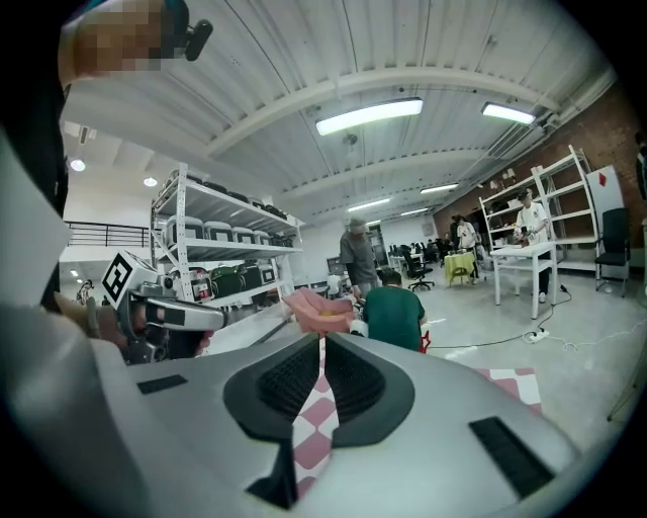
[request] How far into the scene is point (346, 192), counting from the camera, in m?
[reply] About 4.018 m from the camera.
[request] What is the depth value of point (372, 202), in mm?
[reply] Roughly 4070 mm.
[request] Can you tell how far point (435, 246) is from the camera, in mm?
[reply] It's roughly 5093 mm from the lens.
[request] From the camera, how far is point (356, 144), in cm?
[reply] Depth: 215.6 cm.
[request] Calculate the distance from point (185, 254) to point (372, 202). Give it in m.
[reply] I'd say 4.288 m.
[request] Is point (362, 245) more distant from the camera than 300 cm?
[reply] no
